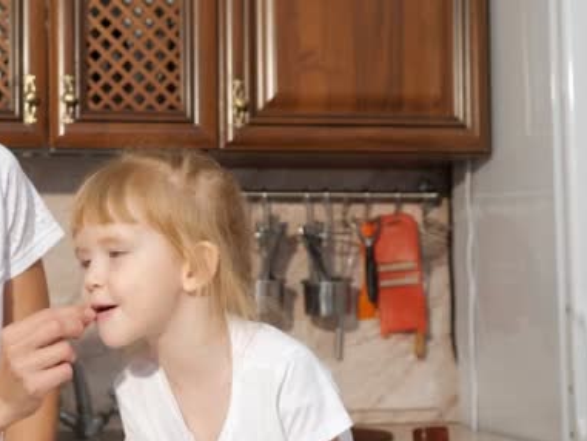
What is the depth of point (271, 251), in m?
2.773
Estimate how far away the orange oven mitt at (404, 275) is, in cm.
284.6
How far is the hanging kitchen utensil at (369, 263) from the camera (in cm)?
283.0
